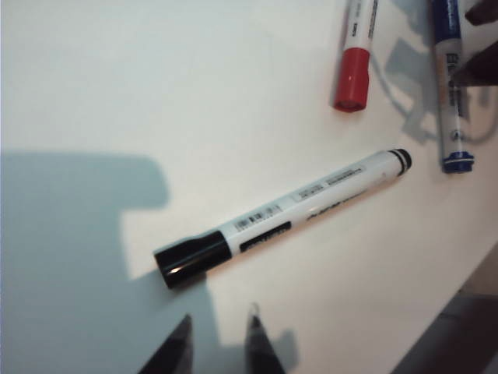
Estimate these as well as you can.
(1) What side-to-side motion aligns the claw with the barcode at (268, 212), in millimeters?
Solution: For the barcode at (268, 212): 15 millimeters to the right.
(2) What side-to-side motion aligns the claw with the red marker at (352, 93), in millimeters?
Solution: For the red marker at (352, 93): 59 millimeters to the right.
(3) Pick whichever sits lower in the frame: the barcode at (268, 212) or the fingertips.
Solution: In the frame, the fingertips appear lower than the barcode at (268, 212).
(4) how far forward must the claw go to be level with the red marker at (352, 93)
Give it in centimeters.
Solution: 12.4 centimeters in the pointing direction.
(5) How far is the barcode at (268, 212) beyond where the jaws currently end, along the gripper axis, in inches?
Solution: Approximately 3.1 inches.
